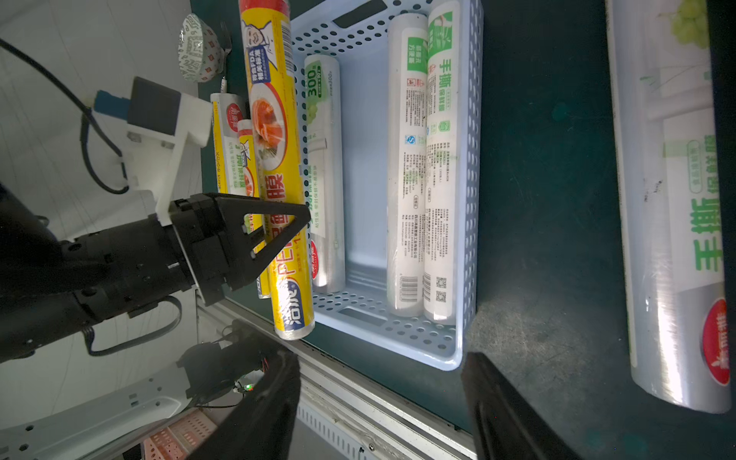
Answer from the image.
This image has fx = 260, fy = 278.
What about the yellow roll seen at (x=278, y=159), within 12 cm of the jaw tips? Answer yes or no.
No.
